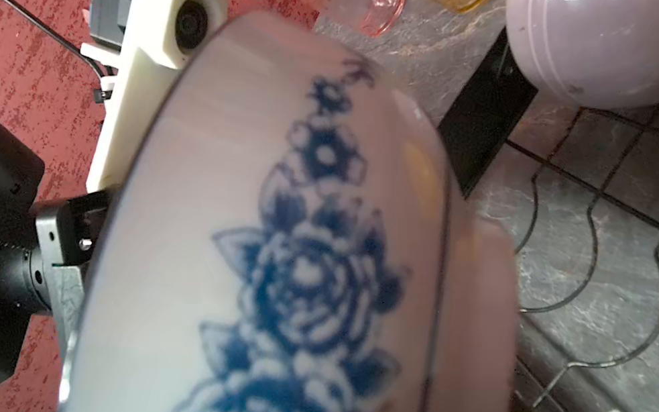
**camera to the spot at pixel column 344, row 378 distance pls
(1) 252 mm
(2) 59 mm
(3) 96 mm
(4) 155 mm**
2

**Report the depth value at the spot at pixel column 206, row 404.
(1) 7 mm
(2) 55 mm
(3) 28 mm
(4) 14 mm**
2

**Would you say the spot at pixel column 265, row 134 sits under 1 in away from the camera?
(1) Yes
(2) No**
2

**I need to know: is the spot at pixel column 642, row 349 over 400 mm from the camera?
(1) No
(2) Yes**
1

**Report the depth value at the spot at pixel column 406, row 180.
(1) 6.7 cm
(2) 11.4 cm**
1

